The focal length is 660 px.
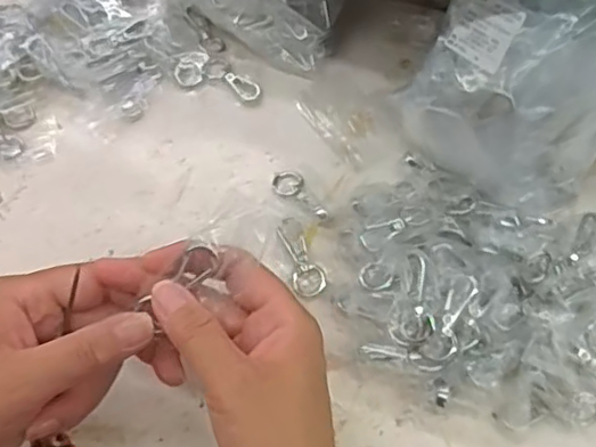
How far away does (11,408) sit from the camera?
30.9 centimetres

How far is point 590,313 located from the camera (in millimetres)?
419

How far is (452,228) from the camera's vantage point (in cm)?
44.0

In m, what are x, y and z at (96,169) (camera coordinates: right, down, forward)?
(-0.152, -0.041, 0.500)

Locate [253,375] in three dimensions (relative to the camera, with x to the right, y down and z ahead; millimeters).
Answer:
(-20, 70, 301)

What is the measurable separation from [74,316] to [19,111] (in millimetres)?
234

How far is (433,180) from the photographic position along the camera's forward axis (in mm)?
474

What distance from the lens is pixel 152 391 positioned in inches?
16.34

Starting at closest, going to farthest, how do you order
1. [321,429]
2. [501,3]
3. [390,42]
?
1. [321,429]
2. [501,3]
3. [390,42]

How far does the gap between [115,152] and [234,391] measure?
27.1cm

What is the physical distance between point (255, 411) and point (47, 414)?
11.7 centimetres

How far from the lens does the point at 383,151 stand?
1.669 feet

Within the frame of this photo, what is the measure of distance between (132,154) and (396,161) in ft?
0.659

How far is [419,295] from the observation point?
16.15 inches

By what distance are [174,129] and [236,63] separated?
0.083m

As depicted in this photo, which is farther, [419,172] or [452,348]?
[419,172]

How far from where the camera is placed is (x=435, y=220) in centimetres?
44.2

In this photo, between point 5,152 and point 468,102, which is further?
point 5,152

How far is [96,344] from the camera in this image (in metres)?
0.328

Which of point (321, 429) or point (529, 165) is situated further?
point (529, 165)

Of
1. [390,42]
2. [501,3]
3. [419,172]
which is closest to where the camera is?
[501,3]

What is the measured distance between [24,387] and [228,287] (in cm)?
10.7

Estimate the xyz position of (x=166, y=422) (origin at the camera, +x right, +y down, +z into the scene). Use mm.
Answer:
(-81, 123, 407)
